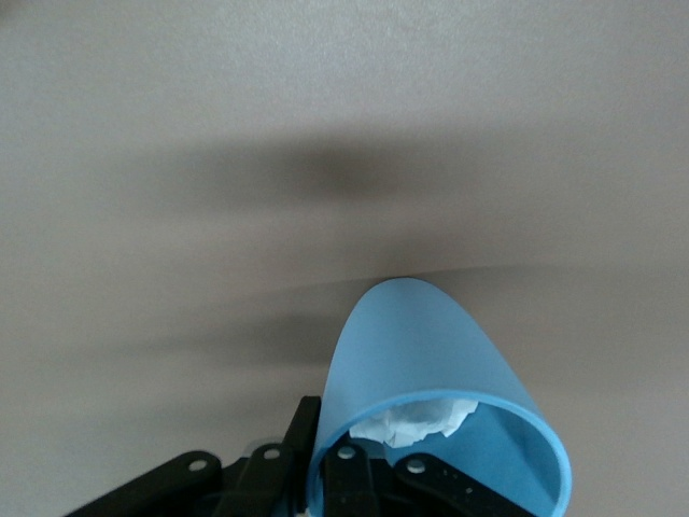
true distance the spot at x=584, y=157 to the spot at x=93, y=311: 25.2 cm
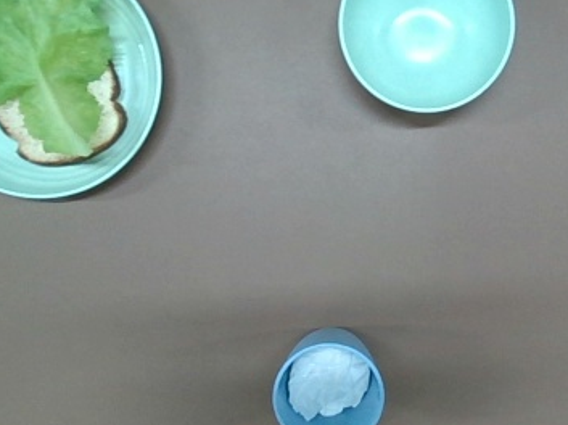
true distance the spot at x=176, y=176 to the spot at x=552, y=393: 37.8 cm
